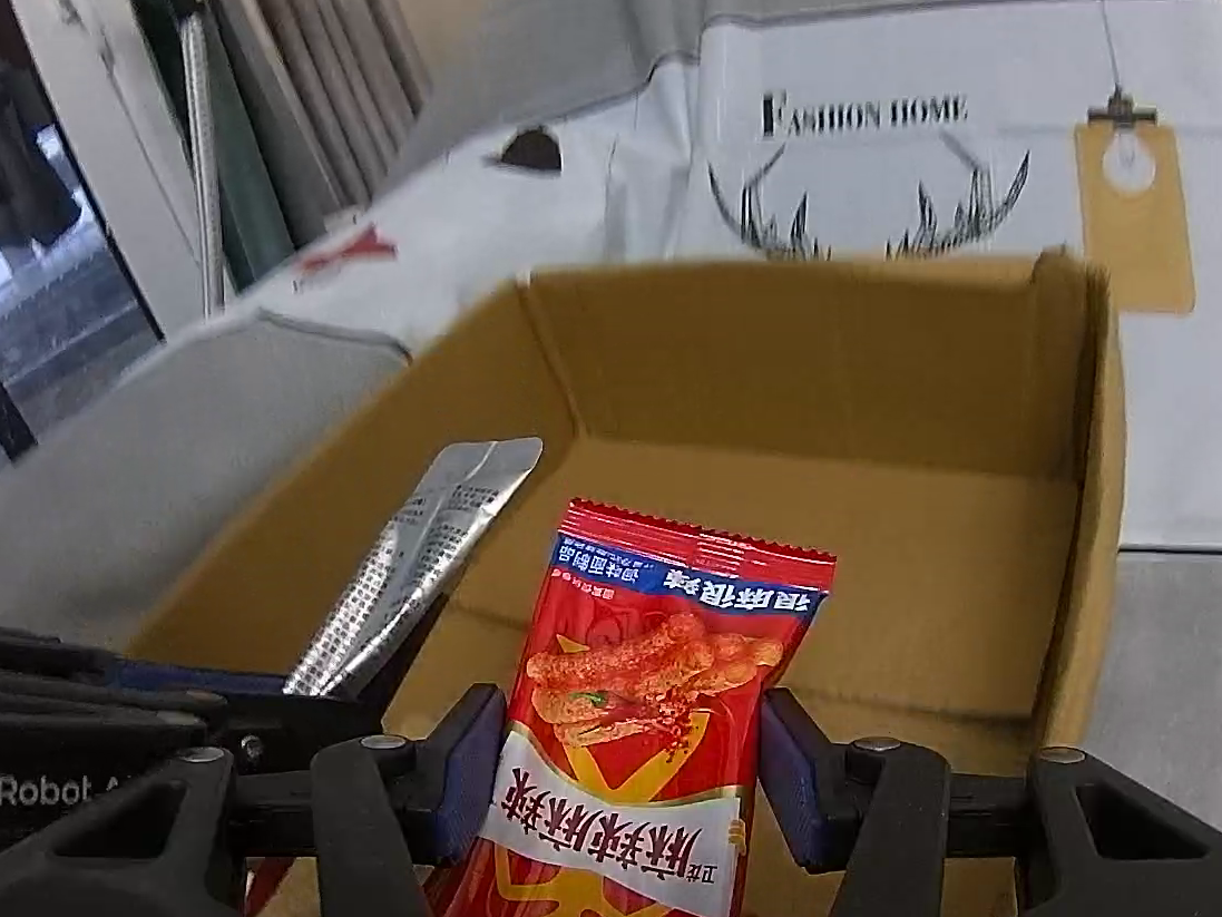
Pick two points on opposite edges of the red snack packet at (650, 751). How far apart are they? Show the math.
True size ≈ 4.3 cm
Edges: (508, 712), (755, 781)
Size in the image = sqrt((755 - 508)^2 + (781 - 712)^2) = 256 px
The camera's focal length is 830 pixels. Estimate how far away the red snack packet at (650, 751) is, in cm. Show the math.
Distance from the camera = focal length * true size / size in the image = 830 * 4.3 / 256 = 13.9 cm
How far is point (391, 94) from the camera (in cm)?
88.8
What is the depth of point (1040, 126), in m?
0.38
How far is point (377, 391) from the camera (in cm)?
34.1
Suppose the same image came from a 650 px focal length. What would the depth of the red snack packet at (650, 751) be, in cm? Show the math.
Distance from the camera = focal length * true size / size in the image = 650 * 4.3 / 256 = 10.9 cm
